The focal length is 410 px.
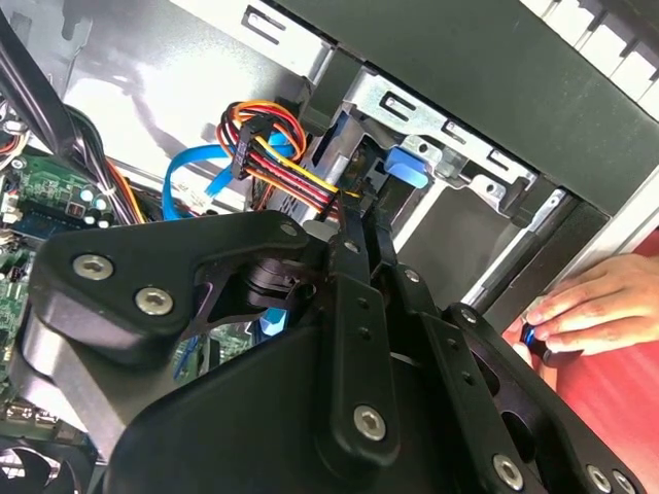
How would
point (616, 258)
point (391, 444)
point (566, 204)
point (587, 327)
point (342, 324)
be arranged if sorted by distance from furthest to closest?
point (616, 258)
point (587, 327)
point (566, 204)
point (342, 324)
point (391, 444)

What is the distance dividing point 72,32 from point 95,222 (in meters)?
0.132

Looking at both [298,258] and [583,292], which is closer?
[298,258]

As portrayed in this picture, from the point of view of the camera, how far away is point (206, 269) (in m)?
0.089

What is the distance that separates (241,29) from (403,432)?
0.108 metres

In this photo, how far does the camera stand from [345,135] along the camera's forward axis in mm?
169

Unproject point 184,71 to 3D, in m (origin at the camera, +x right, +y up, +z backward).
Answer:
(-0.094, 0.113, -0.266)

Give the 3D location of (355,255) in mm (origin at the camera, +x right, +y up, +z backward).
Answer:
(8, -3, -123)

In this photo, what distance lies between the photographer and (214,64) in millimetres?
267

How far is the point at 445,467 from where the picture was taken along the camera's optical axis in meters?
0.072

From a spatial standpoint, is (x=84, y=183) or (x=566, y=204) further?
(x=84, y=183)

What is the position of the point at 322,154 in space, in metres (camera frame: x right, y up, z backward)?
(-0.002, 0.041, -0.186)

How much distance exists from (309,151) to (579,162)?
11.8cm

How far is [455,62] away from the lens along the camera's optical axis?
122mm

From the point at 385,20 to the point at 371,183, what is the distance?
6.2 cm

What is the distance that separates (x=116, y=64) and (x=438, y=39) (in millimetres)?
224

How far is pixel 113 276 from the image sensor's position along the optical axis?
7.2cm

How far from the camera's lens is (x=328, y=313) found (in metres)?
0.091

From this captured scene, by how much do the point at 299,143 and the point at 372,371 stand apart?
141mm

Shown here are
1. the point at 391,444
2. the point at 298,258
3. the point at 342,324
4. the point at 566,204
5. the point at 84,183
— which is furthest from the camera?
the point at 84,183

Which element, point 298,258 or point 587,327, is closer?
point 298,258

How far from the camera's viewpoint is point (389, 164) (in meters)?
0.150

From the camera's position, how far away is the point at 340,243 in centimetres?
12.6
